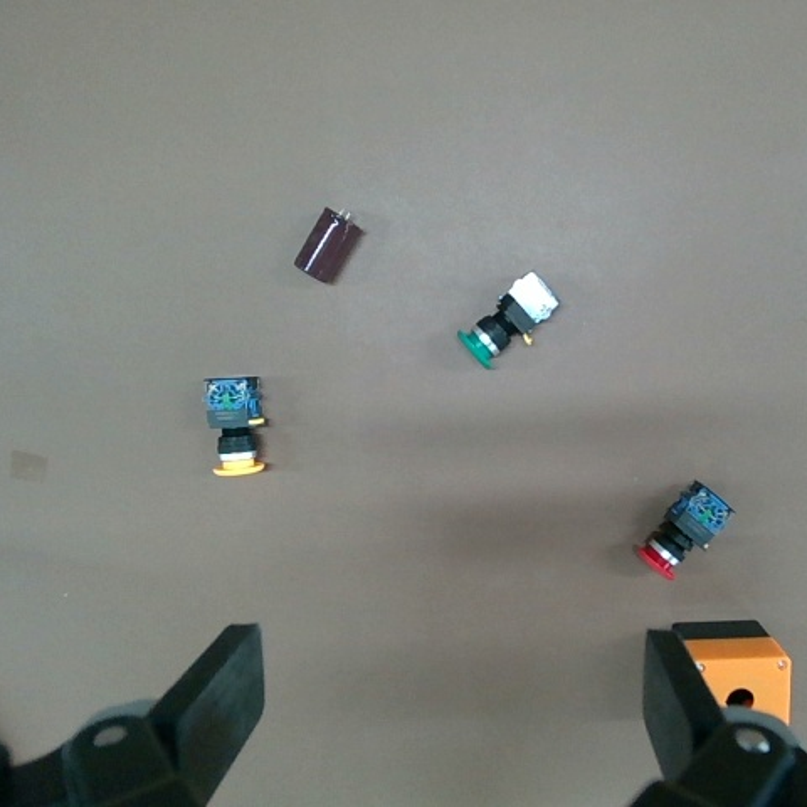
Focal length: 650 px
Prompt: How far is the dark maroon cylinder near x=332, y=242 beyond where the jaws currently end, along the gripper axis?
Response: About 352 mm

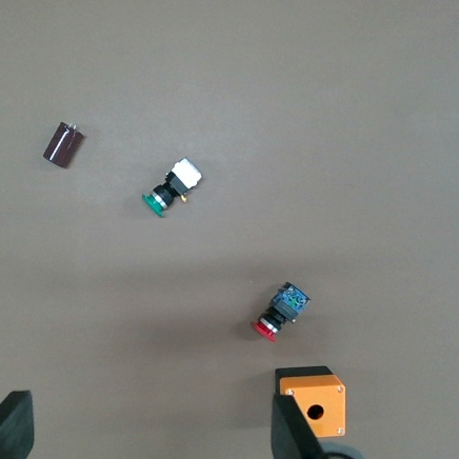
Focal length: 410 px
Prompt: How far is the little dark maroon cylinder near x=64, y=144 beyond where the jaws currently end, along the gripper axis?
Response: About 377 mm

